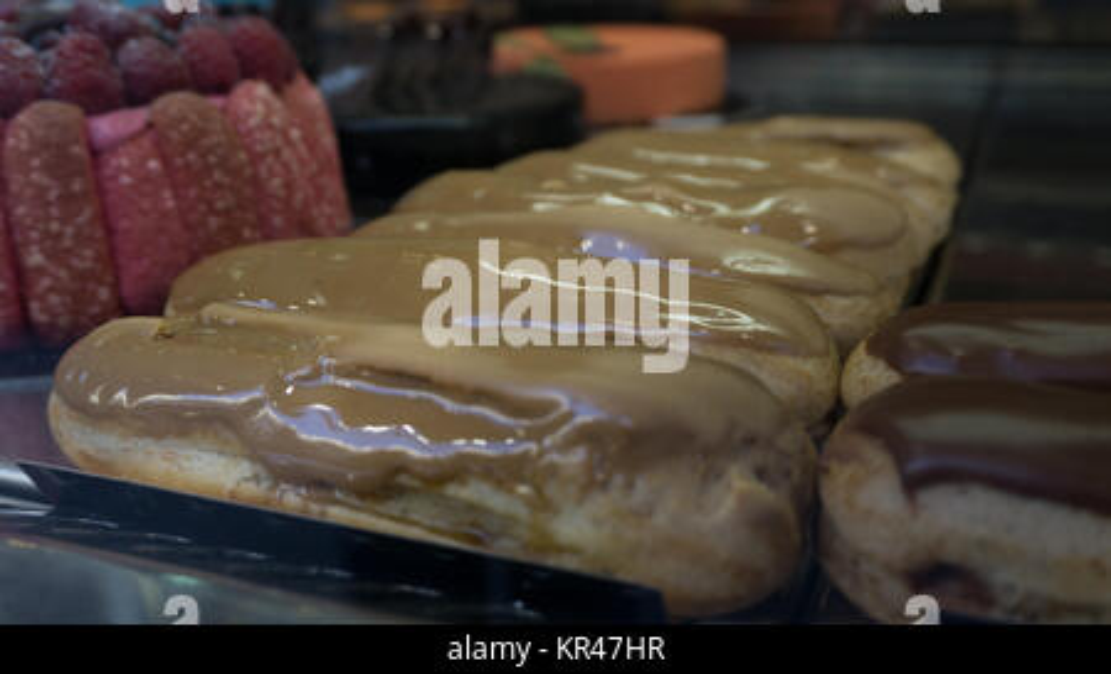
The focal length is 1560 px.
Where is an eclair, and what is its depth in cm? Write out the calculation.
Position in the image: (457, 445)
Edge pixels: (58, 371), (806, 504)
Span in pixels = sqrt((806 - 58)^2 + (504 - 371)^2) = 760 px
Actual span ≈ 13.0 cm
Distance = focal length * actual span / span in pixels = 1560 * 13.0 / 760 = 26.7 cm
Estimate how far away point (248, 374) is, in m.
0.282
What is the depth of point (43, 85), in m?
0.353
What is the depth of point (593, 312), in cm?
29.6
